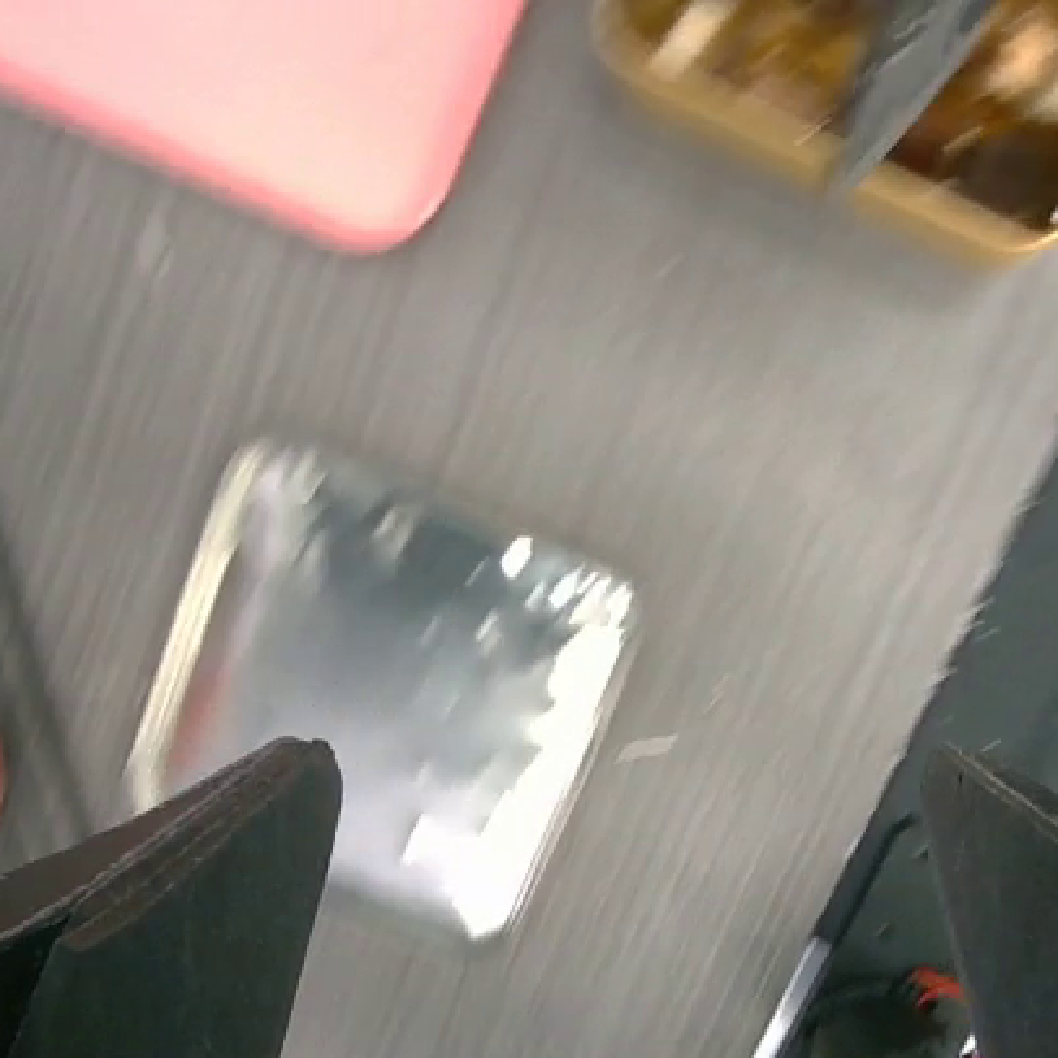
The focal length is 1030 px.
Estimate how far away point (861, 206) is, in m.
0.386
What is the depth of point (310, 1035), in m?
0.471
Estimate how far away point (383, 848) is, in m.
0.454
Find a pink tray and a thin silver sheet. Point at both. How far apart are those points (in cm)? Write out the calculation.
Pink tray: pixel (326, 115), depth ≈ 40.4 cm
Thin silver sheet: pixel (367, 617), depth ≈ 43.8 cm
Gap in the image plane ≈ 20.0 cm
Depth gap = 43.8 - 40.4 = 3.4 cm
Straight-line distance = √(gap in the image plane² + depth gap²) = √(20.0² + 3.4²) = 20.3 cm
